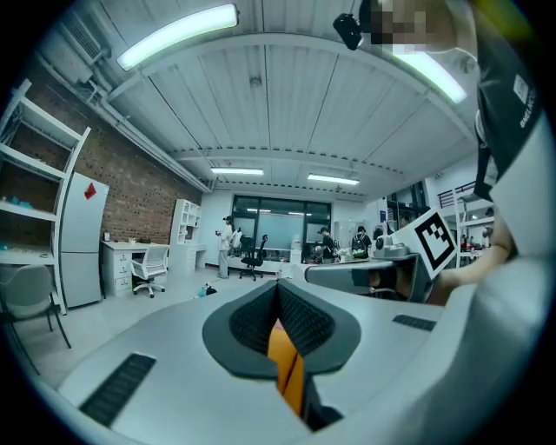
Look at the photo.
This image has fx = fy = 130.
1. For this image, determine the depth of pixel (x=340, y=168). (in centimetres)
Depth: 237.2 centimetres.
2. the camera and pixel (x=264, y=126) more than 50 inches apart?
yes
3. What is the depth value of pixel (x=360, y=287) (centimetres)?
Around 10.0 centimetres.
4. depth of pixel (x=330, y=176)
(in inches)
It's 100.2 inches away.
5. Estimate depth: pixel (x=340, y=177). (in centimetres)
Depth: 252.5 centimetres.
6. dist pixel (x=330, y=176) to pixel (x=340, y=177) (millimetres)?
Approximately 232 millimetres.
